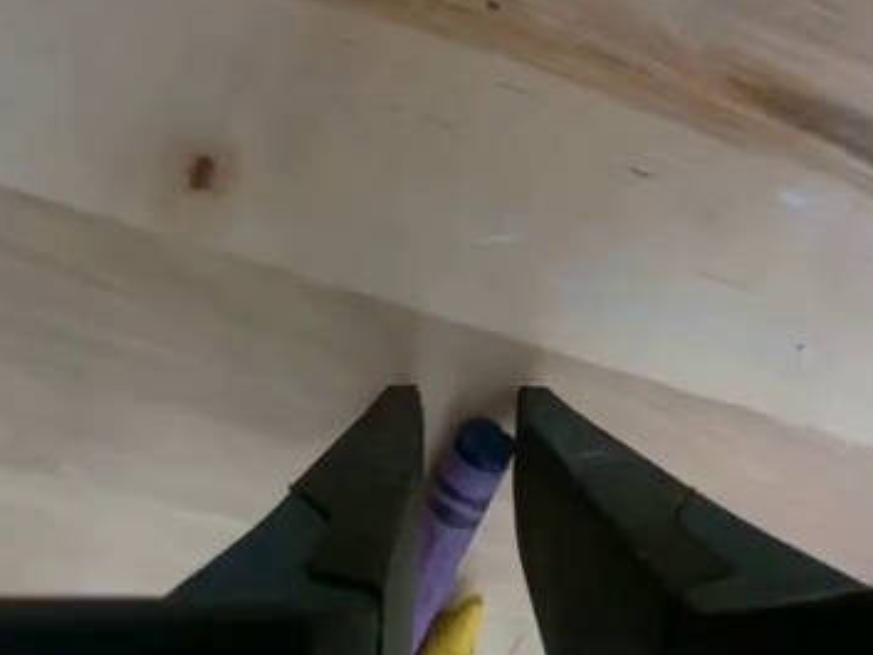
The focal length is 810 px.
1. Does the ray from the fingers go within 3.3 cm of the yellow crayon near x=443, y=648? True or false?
false
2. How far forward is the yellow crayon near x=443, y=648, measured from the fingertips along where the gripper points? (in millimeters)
Around 6 mm forward.
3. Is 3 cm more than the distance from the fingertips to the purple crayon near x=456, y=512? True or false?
true
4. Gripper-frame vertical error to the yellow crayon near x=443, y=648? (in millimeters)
It's 44 mm down.
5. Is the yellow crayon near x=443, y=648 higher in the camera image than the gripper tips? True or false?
False.
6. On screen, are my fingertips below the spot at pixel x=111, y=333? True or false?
True.
